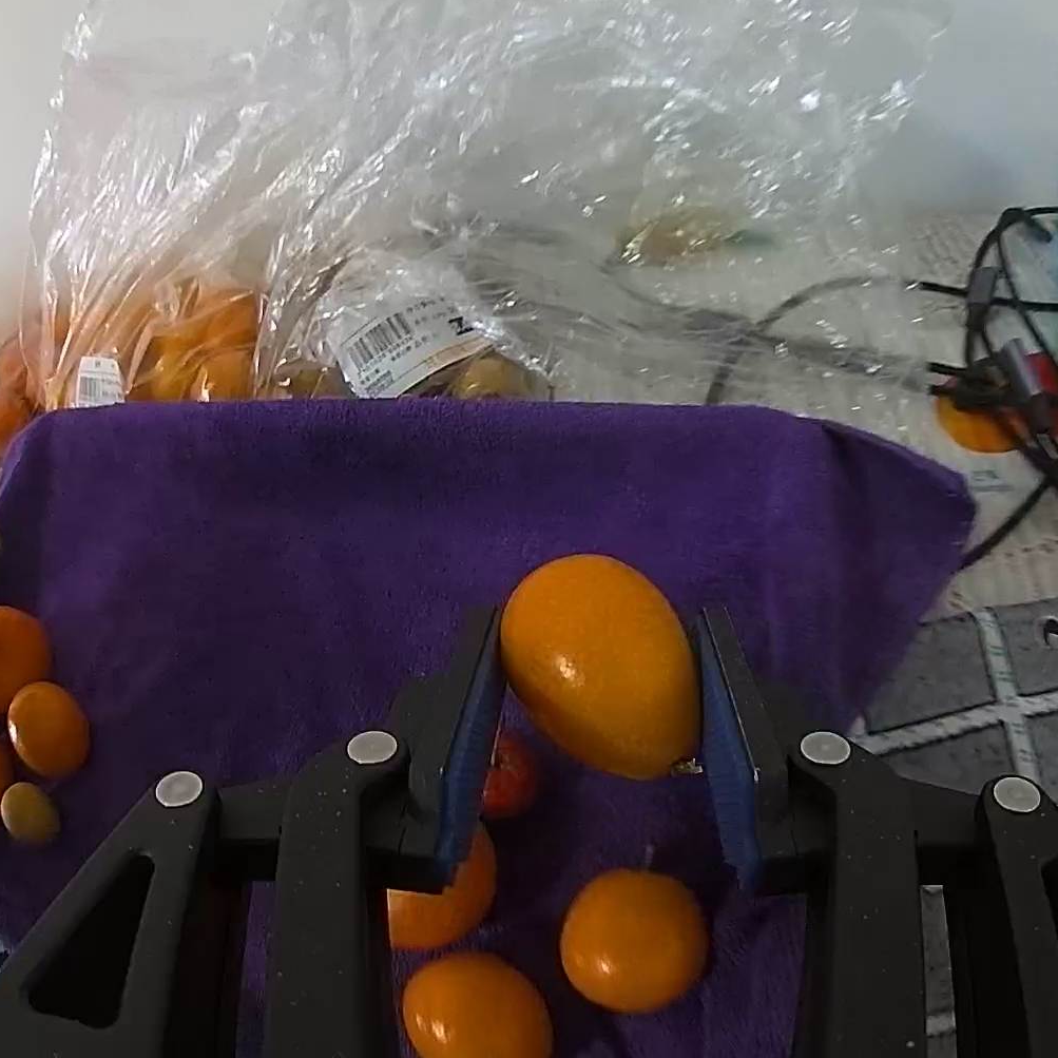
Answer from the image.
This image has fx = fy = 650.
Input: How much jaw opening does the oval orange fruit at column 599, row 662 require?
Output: 30 mm or so.
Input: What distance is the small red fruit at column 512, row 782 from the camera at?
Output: It's roughly 134 mm from the lens.
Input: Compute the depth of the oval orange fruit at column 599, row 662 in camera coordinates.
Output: Depth: 99 mm.
